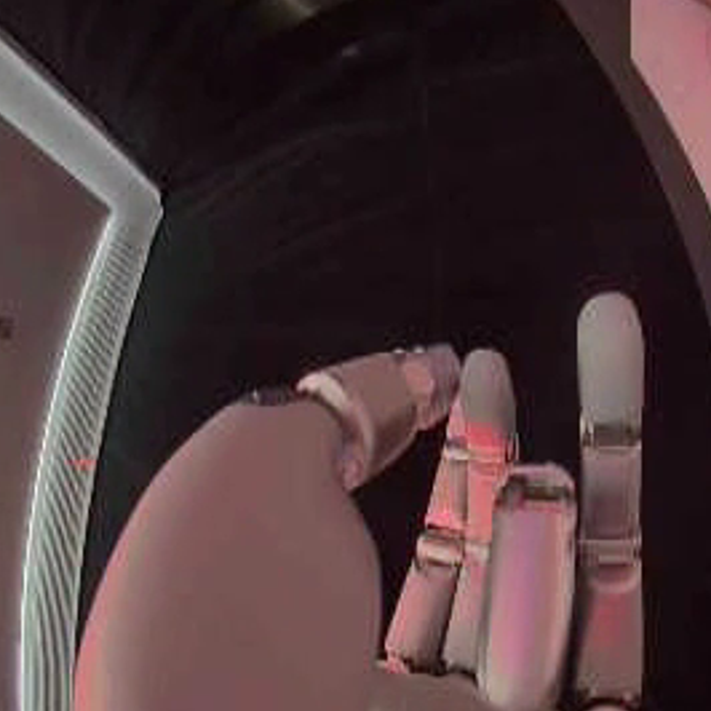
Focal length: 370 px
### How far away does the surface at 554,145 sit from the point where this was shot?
70.1 cm

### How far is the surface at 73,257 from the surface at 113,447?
67.9 cm

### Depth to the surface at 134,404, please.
109.2 cm

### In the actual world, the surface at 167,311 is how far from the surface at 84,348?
39.7 cm

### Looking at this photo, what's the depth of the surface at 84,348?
119.3 cm

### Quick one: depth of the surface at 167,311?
118.6 cm

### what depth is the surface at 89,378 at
117.9 cm

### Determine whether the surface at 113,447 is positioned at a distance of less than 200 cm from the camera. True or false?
true

